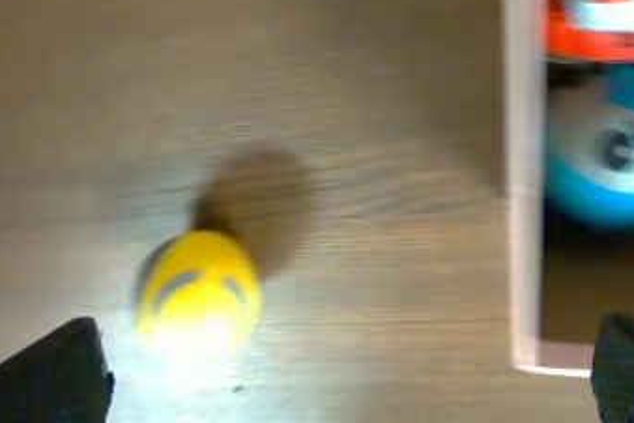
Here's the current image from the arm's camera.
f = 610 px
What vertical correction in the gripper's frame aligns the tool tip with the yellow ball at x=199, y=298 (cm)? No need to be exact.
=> Move 11 cm down.
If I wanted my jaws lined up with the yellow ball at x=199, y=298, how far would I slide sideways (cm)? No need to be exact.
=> That's 7 cm to the left.
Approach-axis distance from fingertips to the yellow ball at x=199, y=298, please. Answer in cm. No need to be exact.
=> Roughly 14 cm.
